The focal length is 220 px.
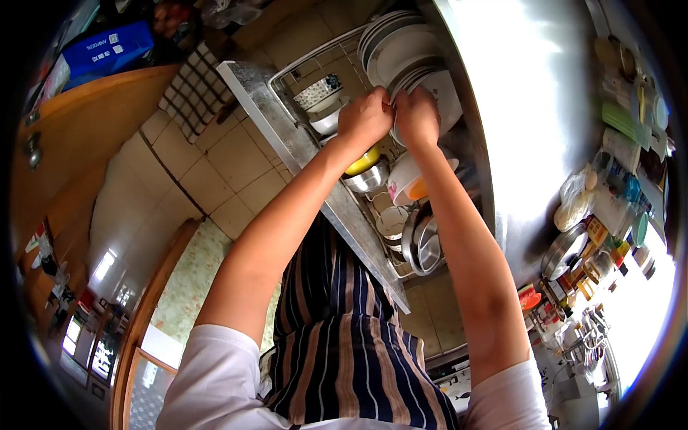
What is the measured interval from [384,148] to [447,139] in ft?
0.534

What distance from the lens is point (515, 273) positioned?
480mm

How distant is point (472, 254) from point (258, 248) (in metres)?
0.249

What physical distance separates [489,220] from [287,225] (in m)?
0.379

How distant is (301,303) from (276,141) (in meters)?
0.320

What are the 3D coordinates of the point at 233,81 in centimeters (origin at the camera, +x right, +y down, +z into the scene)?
(-16.0, -18.1, 25.1)

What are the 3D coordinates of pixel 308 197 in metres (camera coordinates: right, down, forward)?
(-0.045, -0.011, 0.276)

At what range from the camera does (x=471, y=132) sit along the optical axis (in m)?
0.289

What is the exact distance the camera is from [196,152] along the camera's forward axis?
97.4cm

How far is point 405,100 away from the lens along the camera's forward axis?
315 millimetres

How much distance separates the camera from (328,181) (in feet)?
0.947

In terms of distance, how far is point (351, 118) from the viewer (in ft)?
1.029

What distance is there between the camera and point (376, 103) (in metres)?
0.309

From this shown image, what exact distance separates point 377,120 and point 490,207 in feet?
0.880

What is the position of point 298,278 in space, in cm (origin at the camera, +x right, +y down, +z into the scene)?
(-10.5, 16.5, 47.8)

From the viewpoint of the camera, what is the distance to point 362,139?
30.1cm

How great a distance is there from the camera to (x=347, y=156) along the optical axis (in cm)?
29.5
